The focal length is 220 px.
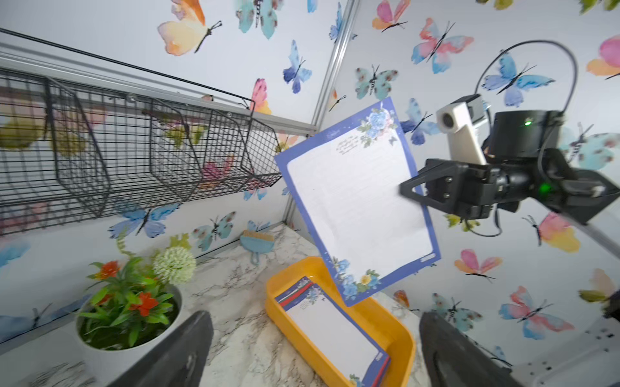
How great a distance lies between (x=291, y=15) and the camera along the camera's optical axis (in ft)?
1.78

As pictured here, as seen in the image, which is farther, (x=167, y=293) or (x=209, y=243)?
(x=209, y=243)

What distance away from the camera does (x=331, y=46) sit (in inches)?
28.39

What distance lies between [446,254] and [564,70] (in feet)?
1.75

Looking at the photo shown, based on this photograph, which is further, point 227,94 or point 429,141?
point 429,141

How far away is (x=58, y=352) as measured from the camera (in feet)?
1.14

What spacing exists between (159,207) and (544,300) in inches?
40.76

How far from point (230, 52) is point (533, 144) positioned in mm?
535

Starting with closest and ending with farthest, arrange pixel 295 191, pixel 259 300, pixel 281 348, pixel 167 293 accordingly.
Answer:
pixel 295 191, pixel 167 293, pixel 281 348, pixel 259 300

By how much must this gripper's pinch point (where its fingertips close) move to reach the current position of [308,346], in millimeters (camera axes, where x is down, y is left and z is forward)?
(235, 8, 349)

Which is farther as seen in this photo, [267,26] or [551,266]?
[551,266]

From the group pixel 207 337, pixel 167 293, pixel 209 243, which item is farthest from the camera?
pixel 209 243

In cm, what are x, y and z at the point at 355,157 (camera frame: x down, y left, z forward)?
(-4.5, -5.1, 26.0)

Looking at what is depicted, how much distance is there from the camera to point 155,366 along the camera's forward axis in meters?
0.07

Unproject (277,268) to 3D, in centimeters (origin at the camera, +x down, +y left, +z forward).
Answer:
(21.1, 11.2, 69.0)

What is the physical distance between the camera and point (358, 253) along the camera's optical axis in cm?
29.2

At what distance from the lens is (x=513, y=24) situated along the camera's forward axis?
55.1 centimetres

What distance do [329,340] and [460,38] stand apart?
835mm

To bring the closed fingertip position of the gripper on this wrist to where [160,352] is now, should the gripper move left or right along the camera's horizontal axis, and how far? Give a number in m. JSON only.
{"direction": "left", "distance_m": 0.049}

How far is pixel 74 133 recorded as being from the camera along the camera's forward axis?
0.31 metres

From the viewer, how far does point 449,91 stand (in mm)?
642

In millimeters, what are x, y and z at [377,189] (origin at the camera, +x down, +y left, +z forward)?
(-9, -82, 274)

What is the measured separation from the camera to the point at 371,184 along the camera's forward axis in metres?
0.27

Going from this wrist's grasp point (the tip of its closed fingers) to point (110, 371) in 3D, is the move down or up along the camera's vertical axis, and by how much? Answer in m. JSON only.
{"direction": "down", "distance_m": 0.159}

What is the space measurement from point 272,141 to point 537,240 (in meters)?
0.80

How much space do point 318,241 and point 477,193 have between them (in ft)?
0.66

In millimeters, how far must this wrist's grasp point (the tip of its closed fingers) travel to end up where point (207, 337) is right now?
49
